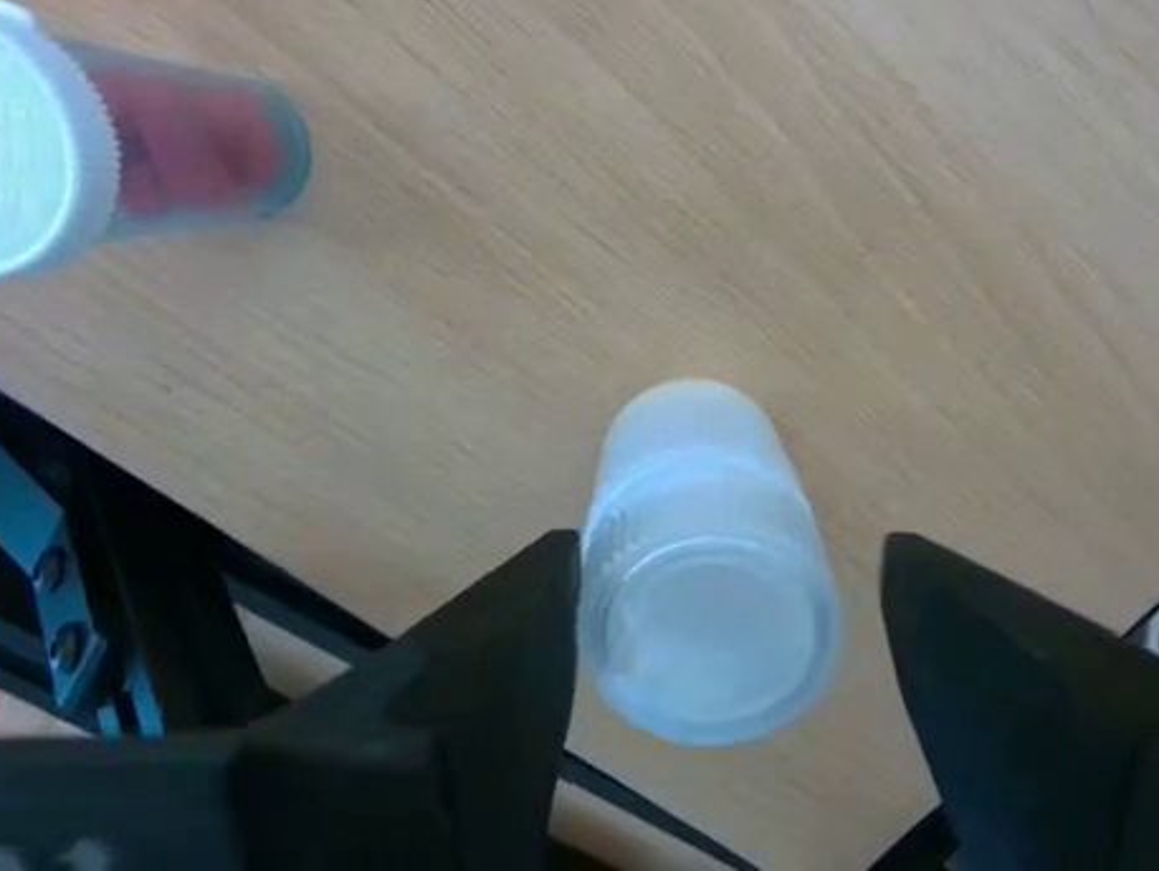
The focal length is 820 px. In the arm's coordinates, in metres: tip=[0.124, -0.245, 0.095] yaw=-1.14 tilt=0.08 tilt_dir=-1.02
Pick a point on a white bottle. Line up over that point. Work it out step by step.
White bottle: pixel (707, 568)
Going straight down, the gripper lands at: (735, 565)
Error right in the image ≈ -0.005 m
Error up in the image ≈ 0.008 m
Image right, in the arm's axes = (cos(yaw), sin(yaw)) = (cos(-1.14), sin(-1.14)) = (0.418, -0.909)
Image up, in the arm's axes = (-sin(yaw), cos(yaw)) = (0.909, 0.418)
Move = error right * image right + error up * image up = -0.005 * (0.418, -0.909) + 0.008 * (0.909, 0.418) = (0.005, 0.008) m
New position = tip + move = (0.124, -0.245) + (0.005, 0.008) = (0.129, -0.237) m
Length of the move = sqrt(0.005^2 + 0.008^2) = 0.009 m
Lined up before moving (within 0.02 m)? 0.009 < 0.02, so yes
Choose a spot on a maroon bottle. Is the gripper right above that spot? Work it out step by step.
Maroon bottle: pixel (61, 148)
Going straight down, the gripper lands at: (735, 565)
Error right in the image ≈ -0.069 m
Error up in the image ≈ 0.054 m
Image right, in the arm's axes = (cos(yaw), sin(yaw)) = (cos(-1.14), sin(-1.14)) = (0.418, -0.909)
Image up, in the arm's axes = (-sin(yaw), cos(yaw)) = (0.909, 0.418)
Move = error right * image right + error up * image up = -0.069 * (0.418, -0.909) + 0.054 * (0.909, 0.418) = (0.020, 0.085) m
New position = tip + move = (0.124, -0.245) + (0.020, 0.085) = (0.144, -0.160) m
Length of the move = sqrt(0.020^2 + 0.085^2) = 0.087 m
Lined up (within 0.02 m)? 0.087 >= 0.02, so no
